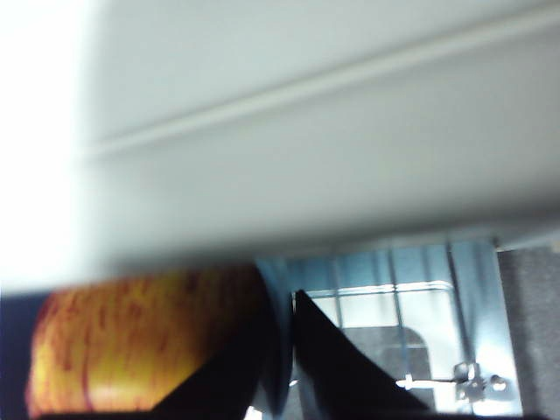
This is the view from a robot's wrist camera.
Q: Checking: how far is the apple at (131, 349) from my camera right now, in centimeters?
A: About 9.9 centimeters
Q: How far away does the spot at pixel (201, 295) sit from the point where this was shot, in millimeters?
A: About 104 millimeters
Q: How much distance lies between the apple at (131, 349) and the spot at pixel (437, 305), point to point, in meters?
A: About 0.157 meters
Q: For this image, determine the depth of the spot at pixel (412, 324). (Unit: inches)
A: About 8.3 inches
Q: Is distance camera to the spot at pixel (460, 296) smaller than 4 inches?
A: No
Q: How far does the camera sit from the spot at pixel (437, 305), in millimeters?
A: About 204 millimeters
